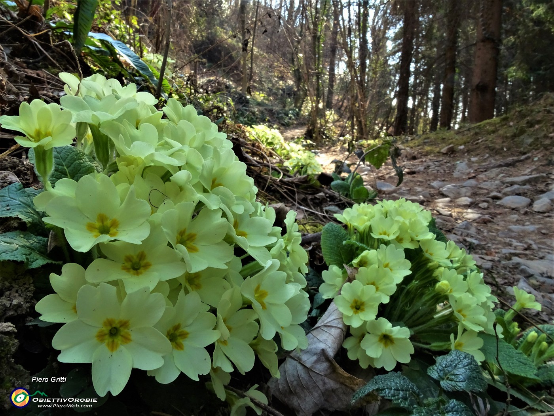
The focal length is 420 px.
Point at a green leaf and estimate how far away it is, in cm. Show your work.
Position in the image: (127, 55)
Edges: (90, 31), (157, 80)
Size in the image = sqrt((157 - 90)^2 + (80 - 31)^2) = 83 px
Actual size: about 8.6 cm
Distance from the camera = focal length * actual size / size in the image = 420 * 8.6 / 83 = 43.5 cm
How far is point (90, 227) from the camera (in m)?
0.145
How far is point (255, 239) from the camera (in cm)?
16.7
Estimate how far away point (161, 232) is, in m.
0.147
